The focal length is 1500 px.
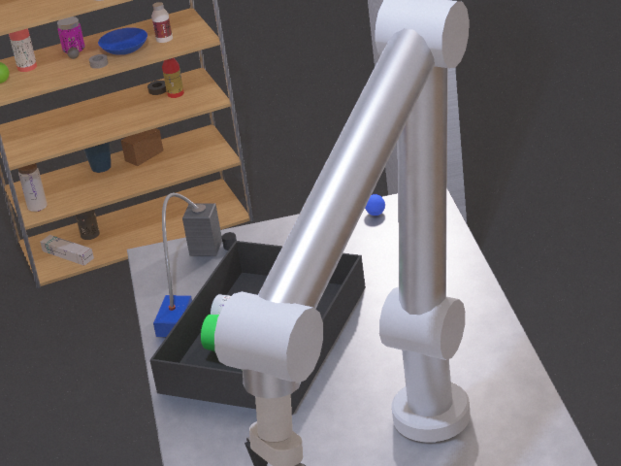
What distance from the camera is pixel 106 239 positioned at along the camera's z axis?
4721 millimetres

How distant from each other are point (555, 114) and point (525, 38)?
0.594m

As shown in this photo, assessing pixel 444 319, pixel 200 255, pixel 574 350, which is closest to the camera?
pixel 444 319

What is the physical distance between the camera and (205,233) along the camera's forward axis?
2.974 m

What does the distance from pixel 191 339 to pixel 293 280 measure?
0.840m

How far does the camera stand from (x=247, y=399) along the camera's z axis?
2579 millimetres

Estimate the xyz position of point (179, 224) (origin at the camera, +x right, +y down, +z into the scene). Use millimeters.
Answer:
(-412, -26, 4741)

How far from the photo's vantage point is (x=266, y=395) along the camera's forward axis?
1.942m

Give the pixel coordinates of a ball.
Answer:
[375,205]

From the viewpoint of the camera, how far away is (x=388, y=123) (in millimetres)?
2087

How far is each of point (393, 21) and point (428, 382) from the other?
0.602 metres

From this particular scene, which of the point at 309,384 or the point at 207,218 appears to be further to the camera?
the point at 207,218

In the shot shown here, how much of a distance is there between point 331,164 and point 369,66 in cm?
351.8

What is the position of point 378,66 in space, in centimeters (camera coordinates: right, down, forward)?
(9.8, -23.8, 214.4)

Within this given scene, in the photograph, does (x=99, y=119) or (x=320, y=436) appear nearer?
(x=320, y=436)

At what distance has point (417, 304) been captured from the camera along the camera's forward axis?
2.350 meters

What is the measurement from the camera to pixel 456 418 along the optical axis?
8.040 ft

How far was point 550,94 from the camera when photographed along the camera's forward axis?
5185 millimetres
